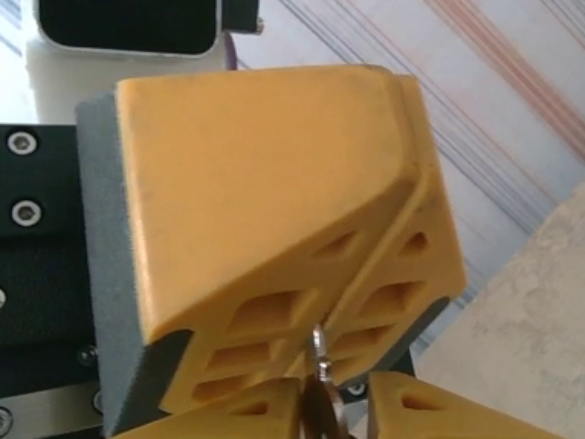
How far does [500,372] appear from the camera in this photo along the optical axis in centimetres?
52.9

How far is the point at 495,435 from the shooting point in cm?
7.3

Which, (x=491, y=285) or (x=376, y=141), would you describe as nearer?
(x=376, y=141)

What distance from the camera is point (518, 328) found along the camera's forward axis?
54.5cm

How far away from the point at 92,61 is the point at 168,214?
0.085 meters

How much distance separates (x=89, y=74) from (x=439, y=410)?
4.30 inches

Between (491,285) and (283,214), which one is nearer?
(283,214)

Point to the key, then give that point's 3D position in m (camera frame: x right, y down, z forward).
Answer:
(324, 415), at (0.005, 0.028, 0.088)

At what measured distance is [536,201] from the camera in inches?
26.60

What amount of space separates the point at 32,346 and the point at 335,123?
3.33 inches

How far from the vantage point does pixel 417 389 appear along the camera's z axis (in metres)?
0.086

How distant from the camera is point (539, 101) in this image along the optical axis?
0.647m

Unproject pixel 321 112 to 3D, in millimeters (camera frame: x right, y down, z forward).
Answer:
(3, -12, 69)

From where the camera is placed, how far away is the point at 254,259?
0.068m

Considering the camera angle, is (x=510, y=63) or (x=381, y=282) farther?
(x=510, y=63)

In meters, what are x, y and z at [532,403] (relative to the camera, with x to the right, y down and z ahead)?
(0.192, 0.146, 0.476)

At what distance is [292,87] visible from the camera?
0.231ft
